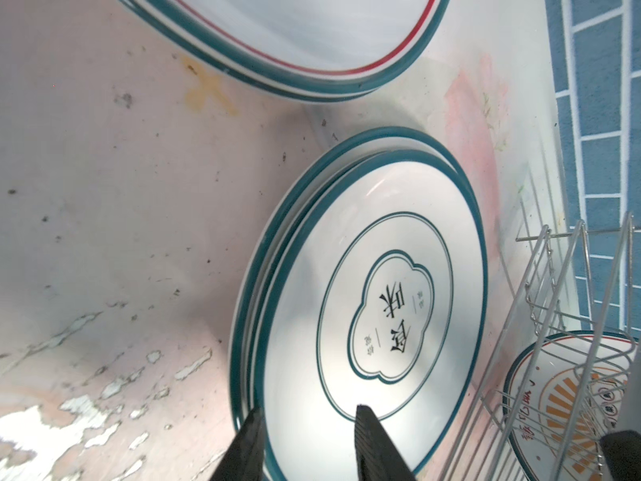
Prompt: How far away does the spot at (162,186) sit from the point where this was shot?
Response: It's roughly 0.098 metres from the lens.

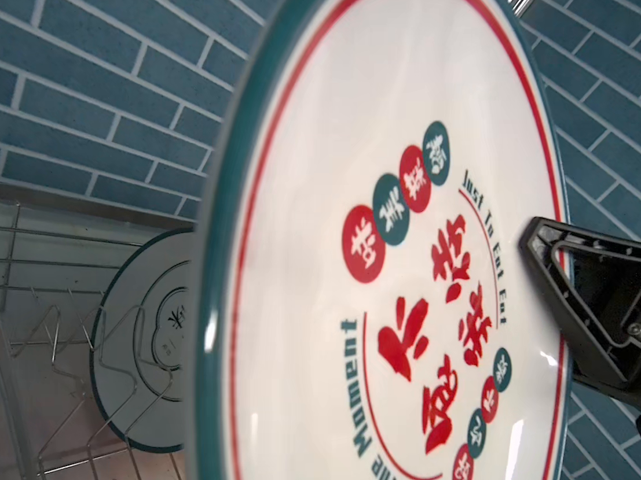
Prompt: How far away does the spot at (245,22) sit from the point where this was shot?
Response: It's roughly 0.518 metres from the lens.

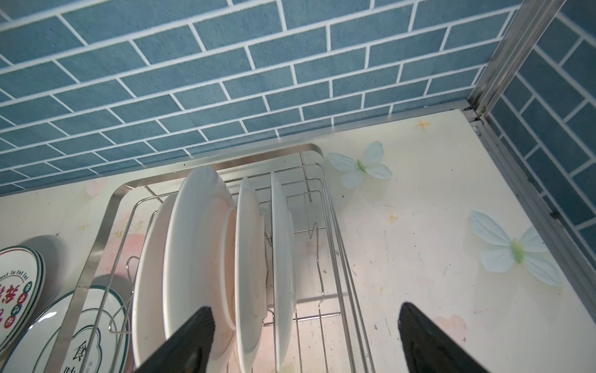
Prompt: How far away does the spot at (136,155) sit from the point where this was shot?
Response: It's roughly 0.487 metres from the lens.

